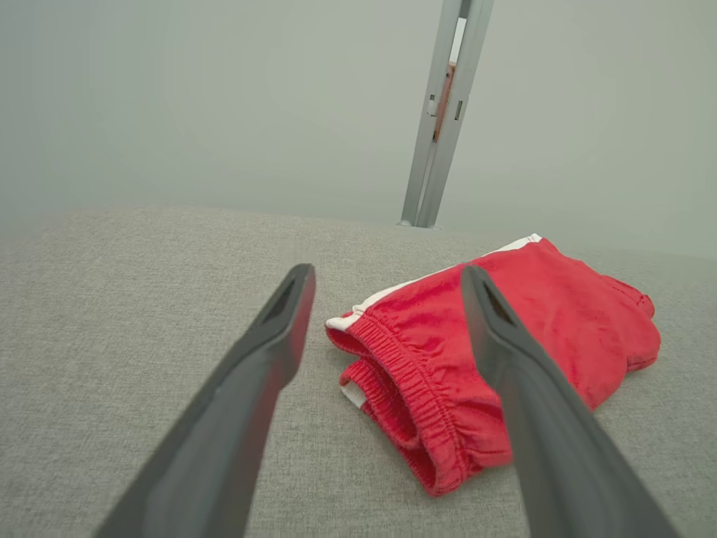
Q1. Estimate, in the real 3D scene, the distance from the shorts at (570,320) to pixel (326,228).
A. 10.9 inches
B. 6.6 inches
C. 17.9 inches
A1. A

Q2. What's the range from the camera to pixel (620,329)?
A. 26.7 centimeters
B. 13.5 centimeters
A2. A

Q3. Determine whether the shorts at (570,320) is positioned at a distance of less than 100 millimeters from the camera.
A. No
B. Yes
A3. A

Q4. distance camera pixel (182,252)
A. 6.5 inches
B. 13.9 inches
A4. B

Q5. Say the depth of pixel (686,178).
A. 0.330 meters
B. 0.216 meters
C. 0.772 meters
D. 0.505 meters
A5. C

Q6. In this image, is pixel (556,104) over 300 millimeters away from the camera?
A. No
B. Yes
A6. B

